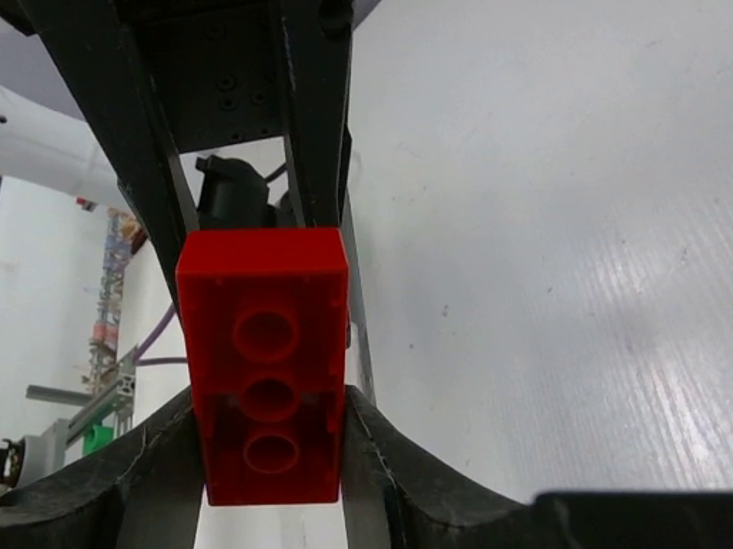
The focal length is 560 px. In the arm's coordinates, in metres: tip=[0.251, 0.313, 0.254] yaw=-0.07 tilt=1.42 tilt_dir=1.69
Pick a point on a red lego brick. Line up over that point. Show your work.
Red lego brick: pixel (261, 293)
Spot straight below the gripper: (662, 489)
Offset right in the image ≈ 0.037 m (as if seen from straight overhead; perspective puts the point's pixel left of the landing spot)
Offset up in the image ≈ 0.004 m
Image right, in the arm's axes = (cos(yaw), sin(yaw)) = (cos(-0.07), sin(-0.07)) = (0.998, -0.070)
Image up, in the arm's axes = (-sin(yaw), cos(yaw)) = (0.070, 0.998)
Move = offset right × image right + offset up × image up = 0.037 × (0.998, -0.070) + 0.004 × (0.070, 0.998) = (0.037, 0.001) m
Target = tip + move = (0.251, 0.313) + (0.037, 0.001) = (0.288, 0.314) m
Length of the move = √(0.037² + 0.001²) = 0.037 m
Already lined up (within 0.02 m)? 0.037 ≥ 0.02, so no
